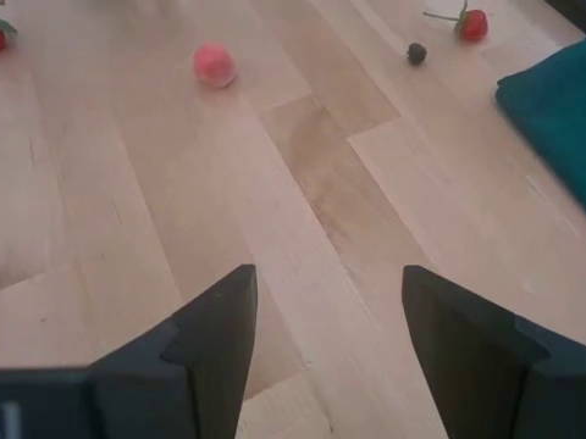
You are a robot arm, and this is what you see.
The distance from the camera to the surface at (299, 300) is 224 millimeters.
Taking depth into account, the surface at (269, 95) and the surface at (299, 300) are 158 millimeters apart.
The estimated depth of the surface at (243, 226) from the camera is 246 millimeters.
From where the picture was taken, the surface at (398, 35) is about 329 millimeters away.
